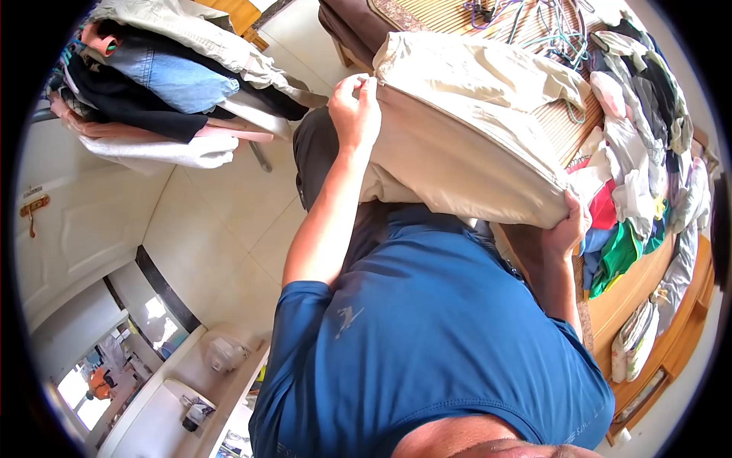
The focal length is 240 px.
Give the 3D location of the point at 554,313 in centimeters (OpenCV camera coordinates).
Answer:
(34.1, 15.3, 32.1)

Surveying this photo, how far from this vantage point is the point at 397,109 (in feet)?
1.201

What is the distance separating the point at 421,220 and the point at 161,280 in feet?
5.528

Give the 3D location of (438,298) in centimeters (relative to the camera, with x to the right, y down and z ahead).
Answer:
(6.8, 6.9, 22.7)

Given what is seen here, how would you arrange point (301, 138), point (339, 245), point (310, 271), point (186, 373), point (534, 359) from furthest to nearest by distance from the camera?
point (186, 373), point (301, 138), point (339, 245), point (310, 271), point (534, 359)

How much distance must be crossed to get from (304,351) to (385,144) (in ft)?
1.178

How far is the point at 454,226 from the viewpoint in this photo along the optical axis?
439mm

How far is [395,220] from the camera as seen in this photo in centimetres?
43.8

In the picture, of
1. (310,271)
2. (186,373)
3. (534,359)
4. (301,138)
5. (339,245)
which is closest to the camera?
(534,359)

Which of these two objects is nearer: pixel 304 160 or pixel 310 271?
pixel 310 271

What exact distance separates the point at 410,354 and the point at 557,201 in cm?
31.2

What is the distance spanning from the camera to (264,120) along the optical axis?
47.4 centimetres

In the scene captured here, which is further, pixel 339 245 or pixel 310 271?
pixel 339 245

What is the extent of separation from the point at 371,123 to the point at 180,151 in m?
0.327

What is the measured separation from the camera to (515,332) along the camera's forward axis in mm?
177

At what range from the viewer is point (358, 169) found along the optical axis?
0.342 metres

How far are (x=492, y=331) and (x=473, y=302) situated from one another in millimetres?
40

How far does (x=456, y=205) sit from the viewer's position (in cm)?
36.7

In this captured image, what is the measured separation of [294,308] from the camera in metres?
0.284

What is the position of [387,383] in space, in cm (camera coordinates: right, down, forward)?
(1.2, 12.1, 15.9)

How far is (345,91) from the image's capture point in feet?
0.993

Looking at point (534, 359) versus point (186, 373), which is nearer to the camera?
point (534, 359)

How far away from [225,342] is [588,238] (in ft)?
4.992
